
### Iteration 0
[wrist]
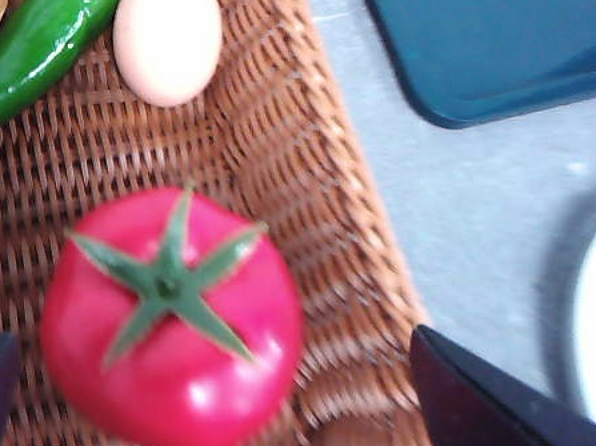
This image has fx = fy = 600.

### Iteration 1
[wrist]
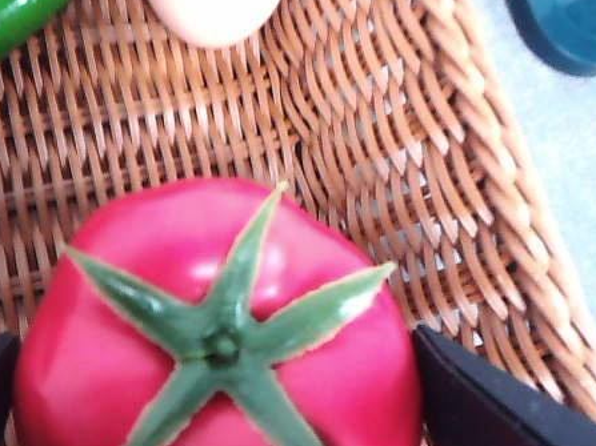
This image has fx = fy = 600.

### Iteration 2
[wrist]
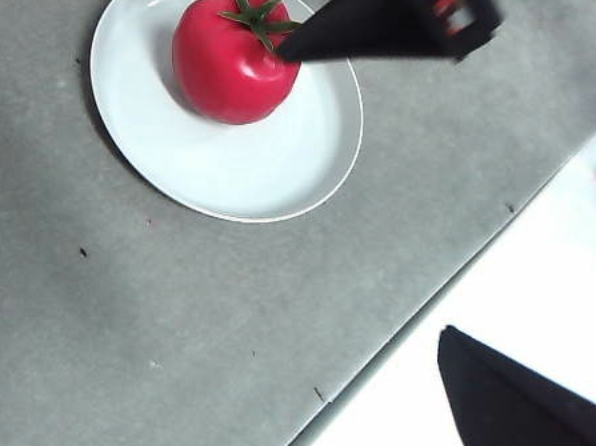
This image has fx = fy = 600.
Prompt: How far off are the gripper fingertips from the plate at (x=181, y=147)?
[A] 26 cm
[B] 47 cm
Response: A

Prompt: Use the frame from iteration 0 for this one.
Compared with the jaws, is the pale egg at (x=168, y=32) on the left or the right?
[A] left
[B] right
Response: A

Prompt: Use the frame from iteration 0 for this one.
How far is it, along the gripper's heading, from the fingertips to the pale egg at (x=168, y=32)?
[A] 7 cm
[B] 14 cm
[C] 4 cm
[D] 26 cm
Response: B

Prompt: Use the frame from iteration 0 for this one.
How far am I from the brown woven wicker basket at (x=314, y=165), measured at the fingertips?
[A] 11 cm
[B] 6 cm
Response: A

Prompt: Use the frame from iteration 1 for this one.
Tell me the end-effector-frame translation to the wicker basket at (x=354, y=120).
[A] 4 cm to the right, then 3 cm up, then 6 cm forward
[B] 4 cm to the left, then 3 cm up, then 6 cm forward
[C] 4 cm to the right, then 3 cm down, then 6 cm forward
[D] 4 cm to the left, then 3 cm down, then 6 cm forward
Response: A

